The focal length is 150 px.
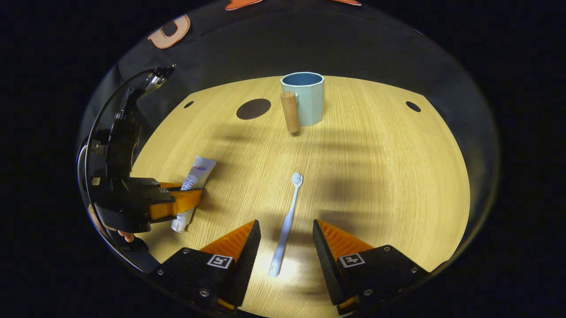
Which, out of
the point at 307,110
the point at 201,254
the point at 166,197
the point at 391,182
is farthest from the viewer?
the point at 307,110

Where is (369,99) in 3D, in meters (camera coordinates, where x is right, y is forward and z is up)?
(0.224, 0.288, 0.189)

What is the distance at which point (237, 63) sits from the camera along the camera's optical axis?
0.37 m

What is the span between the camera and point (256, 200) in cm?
20.0

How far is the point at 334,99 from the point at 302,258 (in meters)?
0.37

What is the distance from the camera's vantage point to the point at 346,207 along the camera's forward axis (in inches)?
6.77

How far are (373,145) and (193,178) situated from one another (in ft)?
1.06

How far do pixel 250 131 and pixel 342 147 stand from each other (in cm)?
18.6

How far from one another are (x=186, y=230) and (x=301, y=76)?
0.39 metres

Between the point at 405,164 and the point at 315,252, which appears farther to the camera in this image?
the point at 405,164

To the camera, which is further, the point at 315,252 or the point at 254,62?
the point at 254,62

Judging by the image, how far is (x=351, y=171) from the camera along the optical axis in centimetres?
19.9

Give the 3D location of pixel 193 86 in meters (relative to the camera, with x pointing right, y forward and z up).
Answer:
(-0.435, 0.484, 0.417)

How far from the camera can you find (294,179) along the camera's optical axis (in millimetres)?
205

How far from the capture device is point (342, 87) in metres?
0.33

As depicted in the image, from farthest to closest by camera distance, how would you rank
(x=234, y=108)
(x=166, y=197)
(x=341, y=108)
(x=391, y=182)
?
(x=234, y=108)
(x=341, y=108)
(x=391, y=182)
(x=166, y=197)

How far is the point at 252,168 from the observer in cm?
23.2

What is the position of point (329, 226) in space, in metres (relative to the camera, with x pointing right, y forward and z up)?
(0.046, 0.124, -0.073)

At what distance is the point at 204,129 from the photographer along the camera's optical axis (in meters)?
0.33

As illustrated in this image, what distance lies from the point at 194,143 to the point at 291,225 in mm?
305

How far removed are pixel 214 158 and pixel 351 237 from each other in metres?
0.27

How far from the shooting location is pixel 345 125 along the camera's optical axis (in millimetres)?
250

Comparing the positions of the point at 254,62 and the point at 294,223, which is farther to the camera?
the point at 254,62
